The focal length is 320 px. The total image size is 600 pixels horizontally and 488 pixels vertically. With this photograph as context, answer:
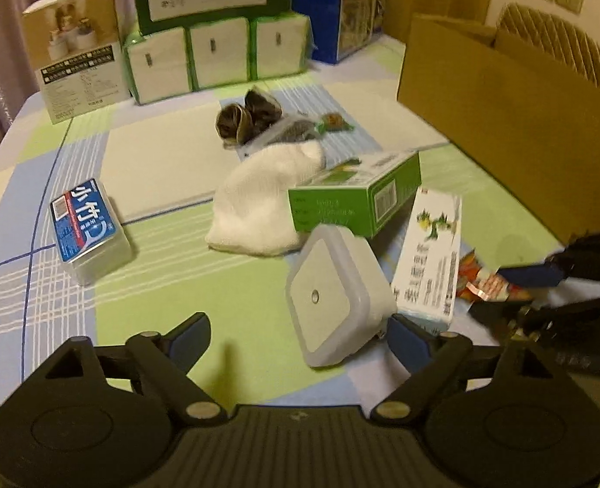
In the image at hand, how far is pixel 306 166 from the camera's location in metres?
0.23

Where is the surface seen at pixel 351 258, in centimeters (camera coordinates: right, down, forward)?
(2.6, 0.7, 16.2)

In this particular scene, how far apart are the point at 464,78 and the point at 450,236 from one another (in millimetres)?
206

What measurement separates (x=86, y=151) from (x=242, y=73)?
0.763 feet

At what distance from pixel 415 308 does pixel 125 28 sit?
1.512 feet

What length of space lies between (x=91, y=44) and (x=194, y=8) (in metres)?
0.14

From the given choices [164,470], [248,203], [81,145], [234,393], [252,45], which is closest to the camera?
[164,470]

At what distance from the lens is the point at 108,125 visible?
344 mm

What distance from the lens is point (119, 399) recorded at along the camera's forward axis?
58 millimetres

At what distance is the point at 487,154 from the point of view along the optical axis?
12.07 inches

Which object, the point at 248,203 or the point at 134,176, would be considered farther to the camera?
the point at 134,176

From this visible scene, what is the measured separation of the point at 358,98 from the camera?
39.8cm

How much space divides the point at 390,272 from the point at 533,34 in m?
0.90

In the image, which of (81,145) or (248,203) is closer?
(248,203)

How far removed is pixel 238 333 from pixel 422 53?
0.36 m

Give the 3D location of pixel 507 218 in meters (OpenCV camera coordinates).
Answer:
(0.205, -0.024, 0.273)

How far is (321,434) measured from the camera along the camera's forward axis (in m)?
0.06

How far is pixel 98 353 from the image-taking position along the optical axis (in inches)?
3.23

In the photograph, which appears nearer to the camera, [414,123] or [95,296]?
[95,296]

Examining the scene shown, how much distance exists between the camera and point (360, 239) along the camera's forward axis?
0.18 meters

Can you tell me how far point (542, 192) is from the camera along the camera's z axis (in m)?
0.26

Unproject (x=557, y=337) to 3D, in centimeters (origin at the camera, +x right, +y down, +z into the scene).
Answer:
(13.1, 4.8, 12.2)

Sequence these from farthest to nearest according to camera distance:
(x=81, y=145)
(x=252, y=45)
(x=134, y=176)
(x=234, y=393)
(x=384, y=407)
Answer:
(x=252, y=45) → (x=81, y=145) → (x=134, y=176) → (x=234, y=393) → (x=384, y=407)
